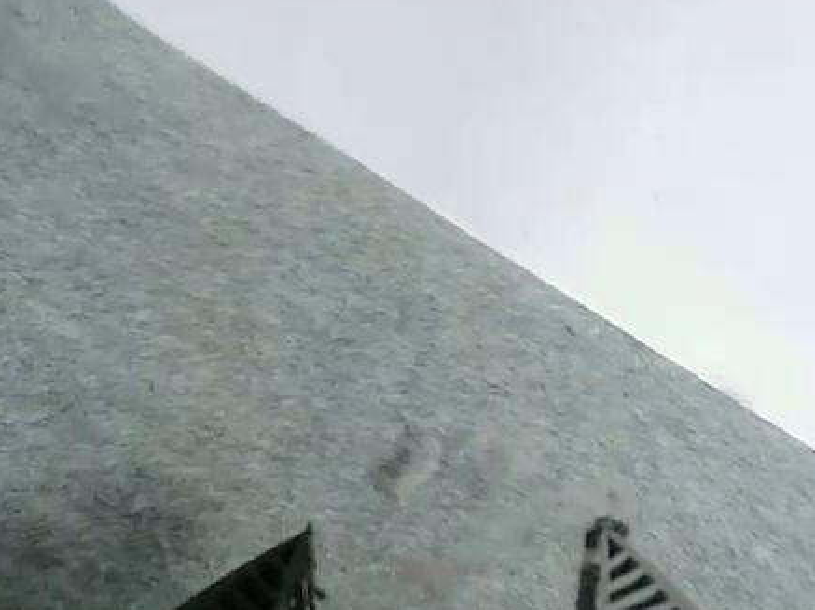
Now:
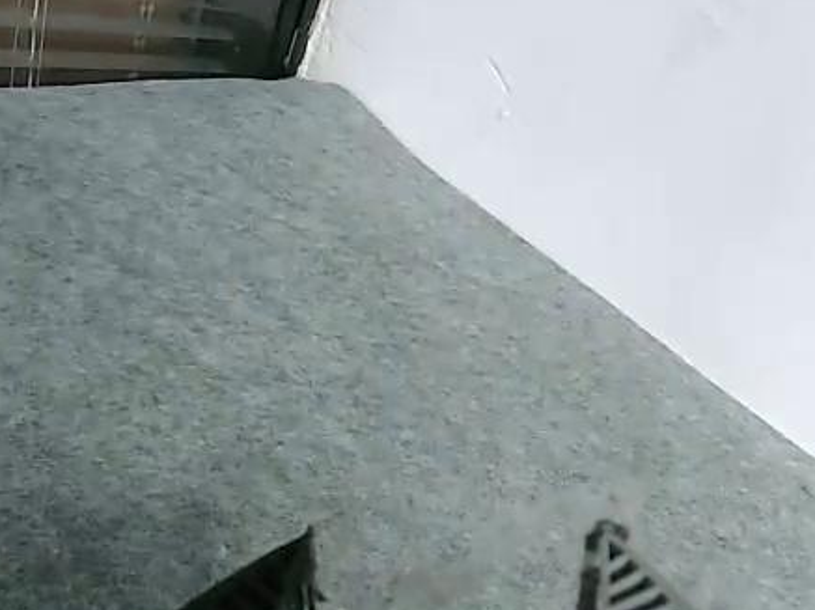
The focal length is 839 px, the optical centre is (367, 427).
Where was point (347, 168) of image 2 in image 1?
[47, 30]
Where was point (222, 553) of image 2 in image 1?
out of view
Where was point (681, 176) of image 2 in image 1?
[414, 14]
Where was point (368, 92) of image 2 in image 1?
out of view
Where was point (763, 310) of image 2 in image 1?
[510, 154]
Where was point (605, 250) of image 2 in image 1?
[349, 107]
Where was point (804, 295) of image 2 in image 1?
[547, 133]
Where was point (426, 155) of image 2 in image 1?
[142, 15]
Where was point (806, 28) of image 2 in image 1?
out of view
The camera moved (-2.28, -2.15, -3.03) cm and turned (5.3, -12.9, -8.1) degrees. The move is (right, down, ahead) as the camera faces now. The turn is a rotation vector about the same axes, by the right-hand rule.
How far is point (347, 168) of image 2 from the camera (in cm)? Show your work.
Match in image 1: (47, 30)
Lens distortion: small
Without the rotation = (47, 30) rotated by (-5.3, 12.9, 8.1) degrees = (305, 113)
Shift in y = 113 - 168 = -55 px
Pixels from centre = 113 - 427 = -314 px
Depth = (focal length * move down - pixels from centre * move ahead) / shift = (839 * (-2.15) - (-314) * (-3.03)) / (-55) = (-1803.85 - 951.42) / (-55) = -2755.27 / (-55) = 50.1 cm
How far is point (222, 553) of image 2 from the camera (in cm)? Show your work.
Match in image 1: out of view, so can't triangulate
Estimated depth ≈ 27.8 cm
